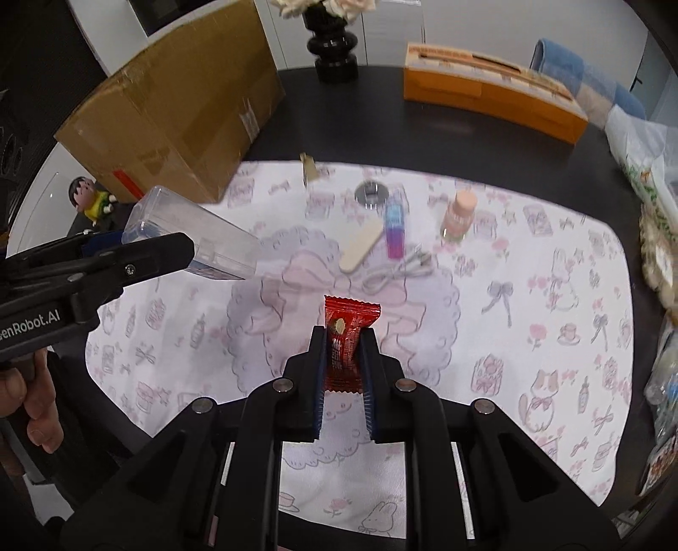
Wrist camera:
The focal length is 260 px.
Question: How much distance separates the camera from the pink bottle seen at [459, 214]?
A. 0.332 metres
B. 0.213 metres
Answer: B. 0.213 metres

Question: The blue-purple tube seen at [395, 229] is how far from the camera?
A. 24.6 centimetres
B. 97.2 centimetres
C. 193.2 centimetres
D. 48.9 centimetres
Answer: A. 24.6 centimetres

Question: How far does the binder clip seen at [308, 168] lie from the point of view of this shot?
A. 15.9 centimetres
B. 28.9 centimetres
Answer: B. 28.9 centimetres

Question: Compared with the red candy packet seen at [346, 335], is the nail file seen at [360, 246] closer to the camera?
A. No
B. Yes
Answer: A. No

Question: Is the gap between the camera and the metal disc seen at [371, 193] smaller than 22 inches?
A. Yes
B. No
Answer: A. Yes

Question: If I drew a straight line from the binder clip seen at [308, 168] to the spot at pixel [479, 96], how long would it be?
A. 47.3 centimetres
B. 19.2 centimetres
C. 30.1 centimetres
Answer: C. 30.1 centimetres

